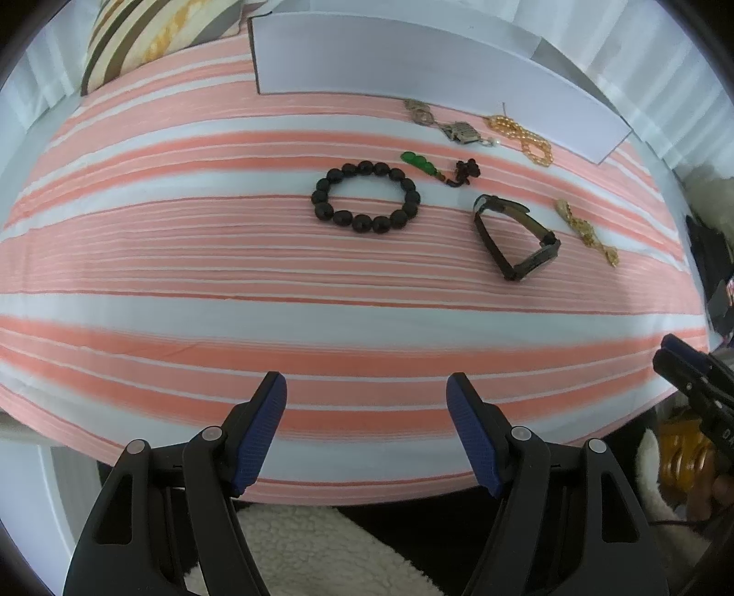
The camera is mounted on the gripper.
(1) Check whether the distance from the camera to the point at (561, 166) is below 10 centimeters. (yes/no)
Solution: No.
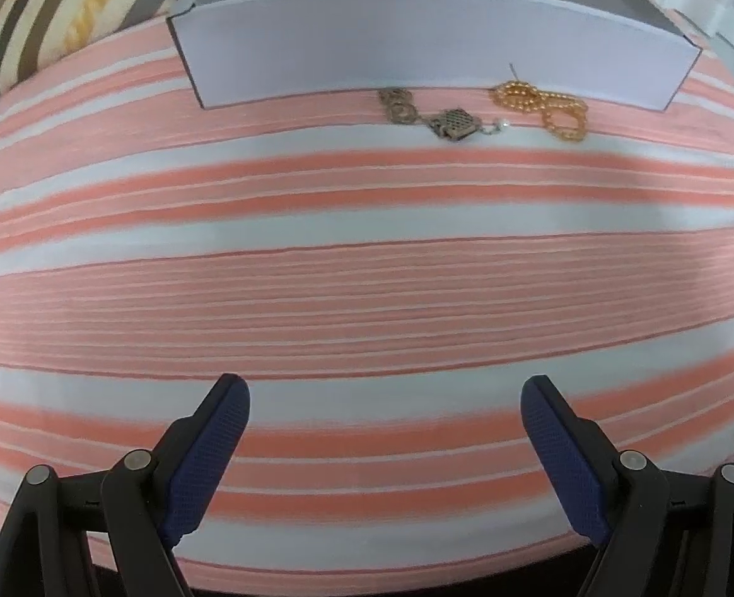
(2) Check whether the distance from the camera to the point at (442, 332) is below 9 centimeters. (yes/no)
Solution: No.
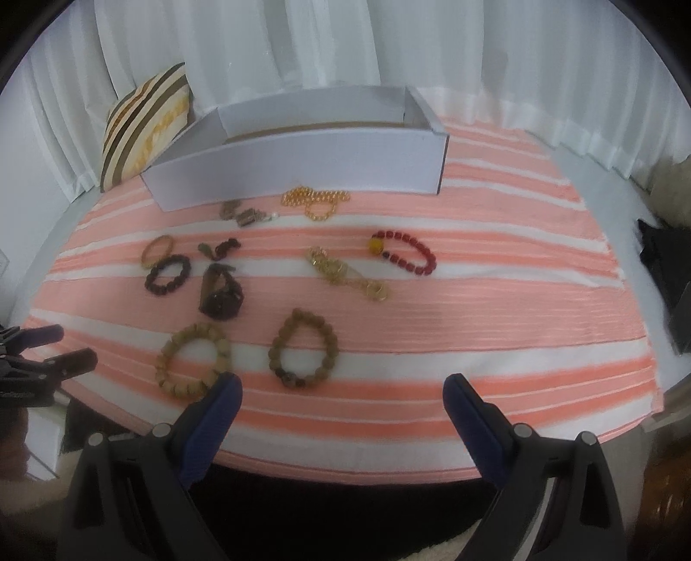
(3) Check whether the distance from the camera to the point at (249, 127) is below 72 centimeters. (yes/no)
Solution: Yes.
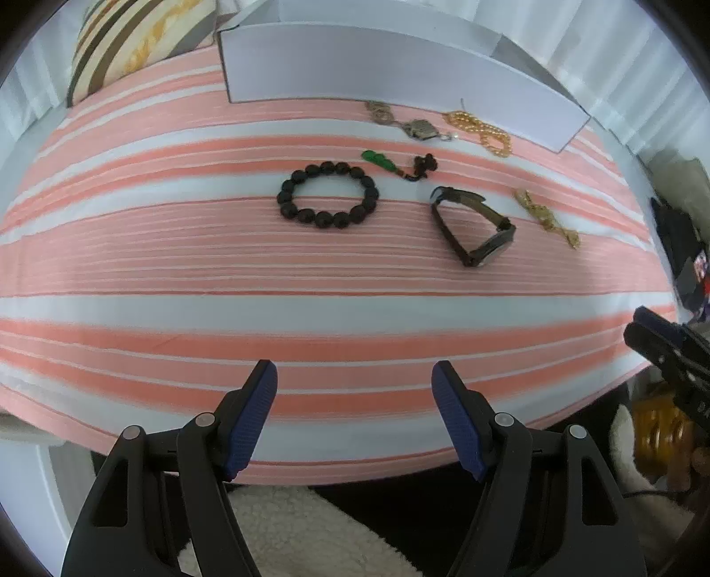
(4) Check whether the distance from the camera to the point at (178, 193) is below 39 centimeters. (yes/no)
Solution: Yes.
